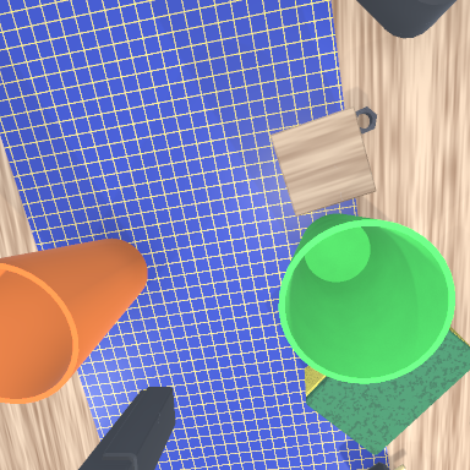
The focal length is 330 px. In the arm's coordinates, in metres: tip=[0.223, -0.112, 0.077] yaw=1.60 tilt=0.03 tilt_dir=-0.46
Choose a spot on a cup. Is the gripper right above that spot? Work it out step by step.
Cup: at (365, 299)
Spot straight below the gripper: (305, 268)
Gap right in the picture ≈ 0.040 m
Gap up in the picture ≈ -0.015 m
Picture right, in the arm's axes = (cos(yaw), sin(yaw)) = (cos(1.60), sin(1.60)) = (-0.029, 1.000)
Picture up, in the arm's axes = (-sin(yaw), cos(yaw)) = (-1.000, -0.029)
Move = gap right × picture right + gap up × picture up = 0.040 × (-0.029, 1.000) + (-0.015) × (-1.000, -0.029) = (0.014, 0.040) m
New position = tip + move = (0.223, -0.112) + (0.014, 0.040) = (0.237, -0.072) m
Distance to move = √(0.014² + 0.040²) = 0.042 m
Lined up (within 0.02 m)? 0.042 ≥ 0.02, so no
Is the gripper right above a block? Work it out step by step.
Block: at (323, 162)
Spot straight below the gripper: (305, 268)
Gap right in the picture ≈ 0.010 m
Gap up in the picture ≈ 0.077 m
Picture right, in the arm's axes = (cos(yaw), sin(yaw)) = (cos(1.60), sin(1.60)) = (-0.029, 1.000)
Picture up, in the arm's axes = (-sin(yaw), cos(yaw)) = (-1.000, -0.029)
Move = gap right × picture right + gap up × picture up = 0.010 × (-0.029, 1.000) + 0.077 × (-1.000, -0.029) = (-0.077, 0.008) m
New position = tip + move = (0.223, -0.112) + (-0.077, 0.008) = (0.146, -0.104) m
Distance to move = √((-0.077)² + 0.008²) = 0.077 m
Lined up (within 0.02 m)? 0.077 ≥ 0.02, so no
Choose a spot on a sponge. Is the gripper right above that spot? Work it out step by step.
Sponge: at (391, 399)
Spot straight below the gripper: (305, 268)
Gap right in the picture ≈ 0.060 m
Gap up in the picture ≈ -0.092 m
Picture right, in the arm's axes = (cos(yaw), sin(yaw)) = (cos(1.60), sin(1.60)) = (-0.029, 1.000)
Picture up, in the arm's axes = (-sin(yaw), cos(yaw)) = (-1.000, -0.029)
Move = gap right × picture right + gap up × picture up = 0.060 × (-0.029, 1.000) + (-0.092) × (-1.000, -0.029) = (0.090, 0.063) m
New position = tip + move = (0.223, -0.112) + (0.090, 0.063) = (0.313, -0.049) m
Distance to move = √(0.090² + 0.063²) = 0.110 m
Lined up (within 0.02 m)? 0.110 ≥ 0.02, so no
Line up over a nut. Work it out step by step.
Nut: at (370, 115)
Spot straight below the gripper: (305, 268)
Gap right in the picture ≈ 0.046 m
Gap up in the picture ≈ 0.110 m
Picture right, in the arm's axes = (cos(yaw), sin(yaw)) = (cos(1.60), sin(1.60)) = (-0.029, 1.000)
Picture up, in the arm's axes = (-sin(yaw), cos(yaw)) = (-1.000, -0.029)
Move = gap right × picture right + gap up × picture up = 0.046 × (-0.029, 1.000) + 0.110 × (-1.000, -0.029) = (-0.111, 0.043) m
New position = tip + move = (0.223, -0.112) + (-0.111, 0.043) = (0.112, -0.069) m
Distance to move = √((-0.111)² + 0.043²) = 0.119 m
Lined up already (within 0.02 m)? 0.119 ≥ 0.02, so no
